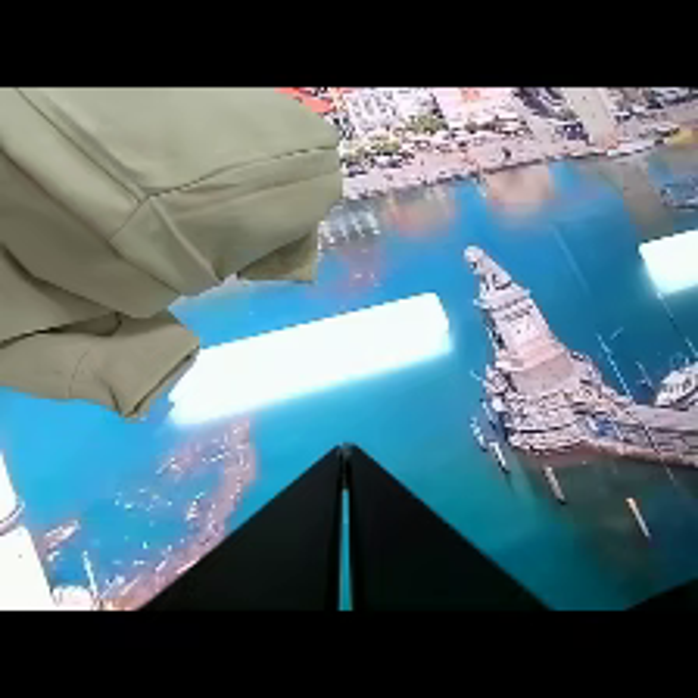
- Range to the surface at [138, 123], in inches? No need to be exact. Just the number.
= 20
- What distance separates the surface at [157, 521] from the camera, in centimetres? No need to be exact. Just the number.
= 52
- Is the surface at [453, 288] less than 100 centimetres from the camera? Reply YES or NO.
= YES
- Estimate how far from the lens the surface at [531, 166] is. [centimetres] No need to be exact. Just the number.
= 71
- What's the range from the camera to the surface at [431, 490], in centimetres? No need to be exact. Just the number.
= 56
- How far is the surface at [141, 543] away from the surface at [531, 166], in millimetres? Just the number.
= 485
